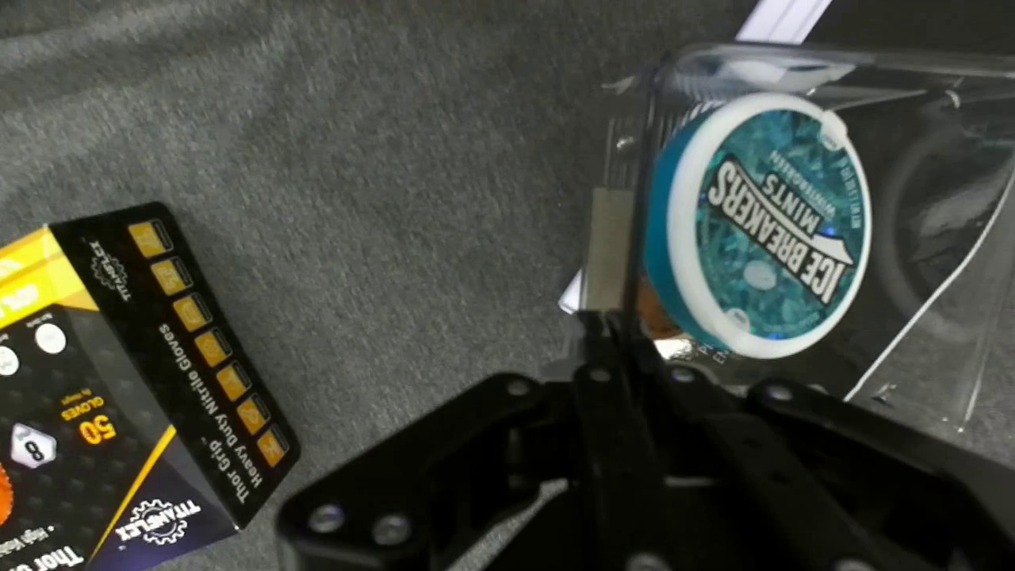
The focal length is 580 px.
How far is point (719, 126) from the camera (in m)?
0.16
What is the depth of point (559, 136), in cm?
23.6
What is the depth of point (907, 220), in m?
0.23
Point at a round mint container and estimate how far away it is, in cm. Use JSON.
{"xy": [759, 203], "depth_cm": 16.0}
